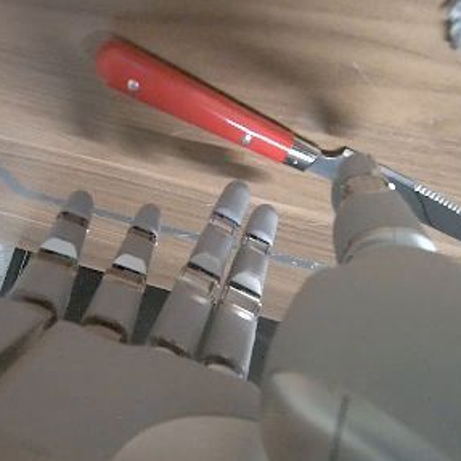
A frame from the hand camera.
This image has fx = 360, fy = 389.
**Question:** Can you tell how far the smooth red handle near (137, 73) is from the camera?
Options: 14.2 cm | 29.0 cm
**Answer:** 14.2 cm

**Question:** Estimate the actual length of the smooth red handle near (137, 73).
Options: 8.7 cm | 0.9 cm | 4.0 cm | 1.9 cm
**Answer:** 8.7 cm

